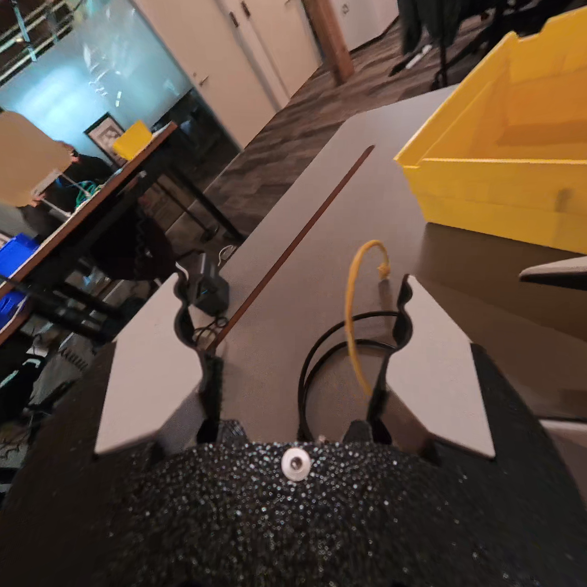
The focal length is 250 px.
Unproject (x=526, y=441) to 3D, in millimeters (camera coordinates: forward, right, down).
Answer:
(57, 54, 35)

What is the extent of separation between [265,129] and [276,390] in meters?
4.395

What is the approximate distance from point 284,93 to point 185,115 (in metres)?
1.642

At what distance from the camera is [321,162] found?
0.605 metres

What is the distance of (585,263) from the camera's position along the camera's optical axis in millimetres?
105

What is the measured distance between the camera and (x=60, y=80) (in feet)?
8.177

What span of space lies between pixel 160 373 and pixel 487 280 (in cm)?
29.9

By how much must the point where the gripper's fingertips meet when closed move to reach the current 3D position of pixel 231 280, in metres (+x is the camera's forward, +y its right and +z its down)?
(0.367, -0.131, -0.013)

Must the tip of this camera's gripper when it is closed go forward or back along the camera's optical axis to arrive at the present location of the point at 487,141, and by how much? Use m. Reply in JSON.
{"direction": "forward", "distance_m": 0.179}

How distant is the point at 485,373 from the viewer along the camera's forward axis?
73mm

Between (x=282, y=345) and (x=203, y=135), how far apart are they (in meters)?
4.072

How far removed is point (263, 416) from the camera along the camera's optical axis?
298mm

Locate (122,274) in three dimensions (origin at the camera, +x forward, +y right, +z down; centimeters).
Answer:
(176.5, -122.8, -13.7)

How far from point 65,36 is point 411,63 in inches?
132.54

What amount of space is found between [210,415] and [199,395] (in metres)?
0.312

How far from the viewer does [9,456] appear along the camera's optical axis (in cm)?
189.5

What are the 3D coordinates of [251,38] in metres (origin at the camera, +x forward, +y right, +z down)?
(3.372, -0.576, -3.498)

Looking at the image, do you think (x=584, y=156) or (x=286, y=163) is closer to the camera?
(x=584, y=156)

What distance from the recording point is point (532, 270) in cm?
11.6

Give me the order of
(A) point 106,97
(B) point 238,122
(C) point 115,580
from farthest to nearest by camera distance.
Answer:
(B) point 238,122
(A) point 106,97
(C) point 115,580

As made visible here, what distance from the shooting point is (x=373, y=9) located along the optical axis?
9.976 ft

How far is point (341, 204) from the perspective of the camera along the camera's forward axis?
0.460 m

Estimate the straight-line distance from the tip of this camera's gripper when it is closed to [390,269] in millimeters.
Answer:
211

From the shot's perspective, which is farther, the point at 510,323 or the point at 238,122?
the point at 238,122

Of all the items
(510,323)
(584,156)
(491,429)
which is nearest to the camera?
(491,429)

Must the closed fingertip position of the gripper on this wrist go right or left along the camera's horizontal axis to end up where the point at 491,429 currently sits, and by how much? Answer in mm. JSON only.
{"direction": "right", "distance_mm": 48}
